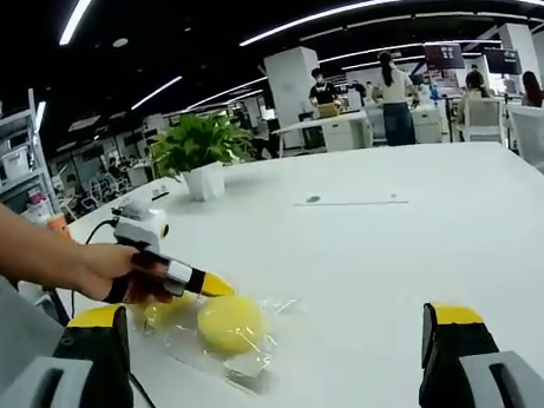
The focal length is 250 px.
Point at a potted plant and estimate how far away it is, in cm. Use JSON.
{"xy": [201, 151], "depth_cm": 83.3}
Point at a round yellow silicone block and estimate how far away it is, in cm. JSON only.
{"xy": [230, 324], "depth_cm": 25.2}
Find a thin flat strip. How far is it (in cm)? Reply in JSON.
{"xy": [354, 201], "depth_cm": 58.4}
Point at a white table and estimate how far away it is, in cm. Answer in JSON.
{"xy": [392, 251], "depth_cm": 36.4}
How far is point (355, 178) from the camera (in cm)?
73.4
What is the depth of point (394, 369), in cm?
18.1
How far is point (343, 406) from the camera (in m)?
0.161
